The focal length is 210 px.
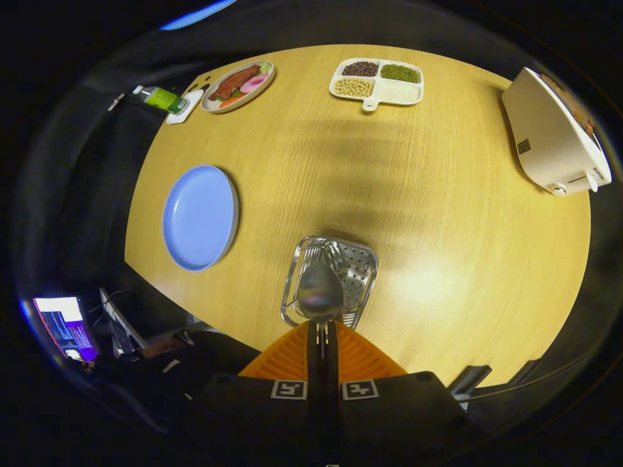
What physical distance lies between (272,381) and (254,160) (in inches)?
13.83

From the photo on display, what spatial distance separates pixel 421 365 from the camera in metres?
0.231

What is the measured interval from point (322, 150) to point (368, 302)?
0.259 meters

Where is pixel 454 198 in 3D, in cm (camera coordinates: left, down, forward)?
(-18.6, -5.6, 23.0)

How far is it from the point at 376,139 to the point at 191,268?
39.3 centimetres

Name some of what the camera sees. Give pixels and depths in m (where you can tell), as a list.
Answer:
- white boxy appliance (553,139)
- round pale wooden tabletop (423,194): 0.246 m
- perforated metal cutlery holder (358,272): 0.255 m

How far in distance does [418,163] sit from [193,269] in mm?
412

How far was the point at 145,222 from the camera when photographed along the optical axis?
45.0 centimetres

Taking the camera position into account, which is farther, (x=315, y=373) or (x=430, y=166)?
(x=430, y=166)

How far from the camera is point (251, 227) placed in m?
0.329

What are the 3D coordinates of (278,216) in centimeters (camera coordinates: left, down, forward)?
(4.9, -2.8, 31.4)

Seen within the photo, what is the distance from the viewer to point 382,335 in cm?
25.6

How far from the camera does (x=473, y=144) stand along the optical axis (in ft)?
0.709

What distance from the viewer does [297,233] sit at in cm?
30.3

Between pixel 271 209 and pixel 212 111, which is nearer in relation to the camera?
pixel 271 209

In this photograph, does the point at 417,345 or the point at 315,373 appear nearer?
the point at 315,373

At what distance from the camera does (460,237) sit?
0.226 m

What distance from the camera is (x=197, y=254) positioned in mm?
359
